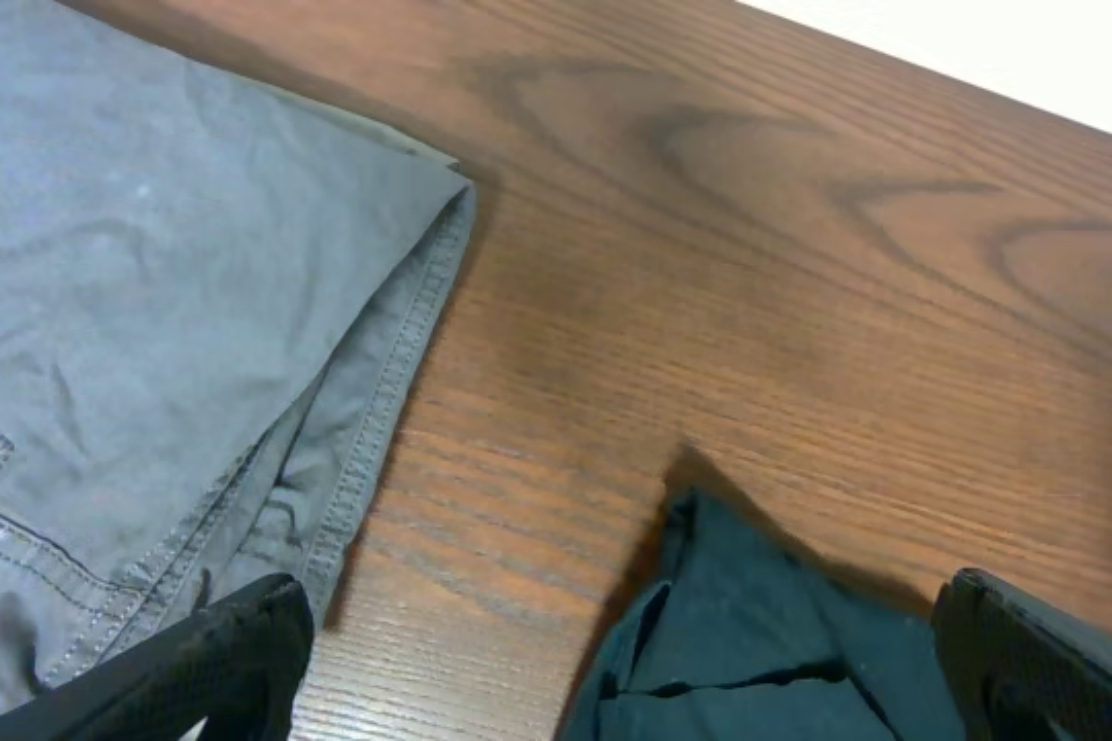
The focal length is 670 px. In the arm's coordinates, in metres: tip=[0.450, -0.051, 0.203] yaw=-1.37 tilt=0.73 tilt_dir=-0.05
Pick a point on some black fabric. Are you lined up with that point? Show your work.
Black fabric: pixel (746, 655)
Spot straight below the gripper: (520, 560)
Error right in the picture ~ 0.102 m
Error up in the picture ~ -0.041 m
Picture right, in the arm's axes = (cos(yaw), sin(yaw)) = (cos(-1.37), sin(-1.37)) = (0.199, -0.980)
Picture up, in the arm's axes = (-sin(yaw), cos(yaw)) = (0.980, 0.199)
Move = error right * picture right + error up * picture up = 0.102 * (0.199, -0.980) + (-0.041) * (0.980, 0.199) = (-0.020, -0.108) m
New position = tip + move = (0.450, -0.051) + (-0.020, -0.108) = (0.430, -0.159) m
Distance to move = sqrt((-0.020)**2 + (-0.108)**2) = 0.110 m
Lined up (within 0.02 m)? 0.110 >= 0.02, so no
